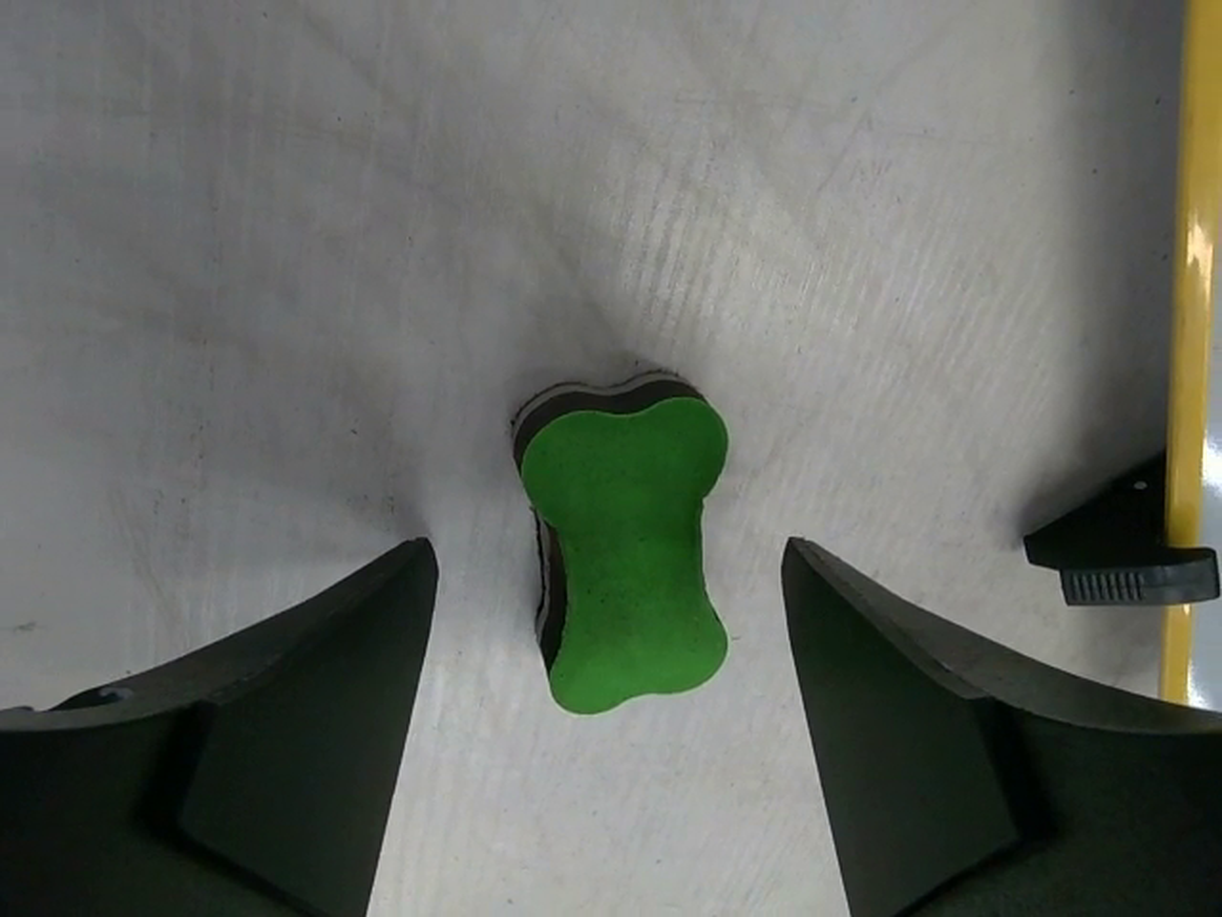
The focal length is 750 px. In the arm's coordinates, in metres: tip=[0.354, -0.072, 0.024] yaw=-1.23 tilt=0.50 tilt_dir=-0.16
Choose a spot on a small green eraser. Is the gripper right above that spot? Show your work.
Small green eraser: at (627, 556)
Where the gripper would land: (606, 556)
Error right in the picture ≈ 0.003 m
Error up in the picture ≈ 0.001 m
Picture right, in the arm's axes = (cos(yaw), sin(yaw)) = (cos(-1.23), sin(-1.23)) = (0.334, -0.942)
Picture up, in the arm's axes = (-sin(yaw), cos(yaw)) = (0.942, 0.334)
Move = error right × picture right + error up × picture up = 0.003 × (0.334, -0.942) + 0.001 × (0.942, 0.334) = (0.002, -0.002) m
New position = tip + move = (0.354, -0.072) + (0.002, -0.002) = (0.356, -0.074) m
Distance to move = √(0.002² + (-0.002)²) = 0.003 m
Lined up (within 0.02 m)? 0.003 < 0.02, so yes
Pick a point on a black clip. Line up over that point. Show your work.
Black clip: at (1117, 556)
Where the gripper would land: (606, 556)
Error right in the picture ≈ 0.124 m
Error up in the picture ≈ -0.016 m
Picture right, in the arm's axes = (cos(yaw), sin(yaw)) = (cos(-1.23), sin(-1.23)) = (0.334, -0.942)
Picture up, in the arm's axes = (-sin(yaw), cos(yaw)) = (0.942, 0.334)
Move = error right × picture right + error up × picture up = 0.124 × (0.334, -0.942) + (-0.016) × (0.942, 0.334) = (0.026, -0.122) m
New position = tip + move = (0.354, -0.072) + (0.026, -0.122) = (0.380, -0.194) m
Distance to move = √(0.026² + (-0.122)²) = 0.125 m
Lined up before moving (within 0.02 m)? 0.125 ≥ 0.02, so no
